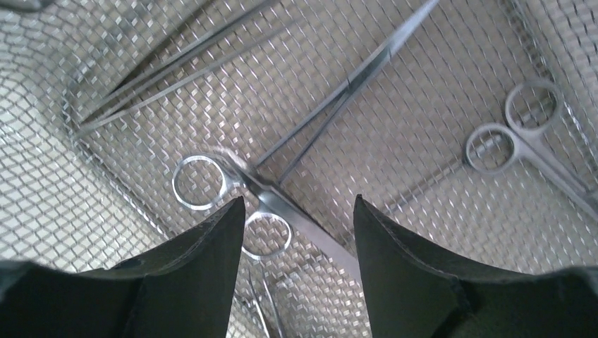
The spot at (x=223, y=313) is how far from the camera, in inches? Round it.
4 inches
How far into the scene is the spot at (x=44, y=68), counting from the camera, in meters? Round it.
0.15 meters
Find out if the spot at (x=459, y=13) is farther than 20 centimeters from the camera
no
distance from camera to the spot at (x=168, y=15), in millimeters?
138 millimeters
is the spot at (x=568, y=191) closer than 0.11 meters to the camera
no
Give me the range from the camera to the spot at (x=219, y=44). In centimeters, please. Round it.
14 centimeters
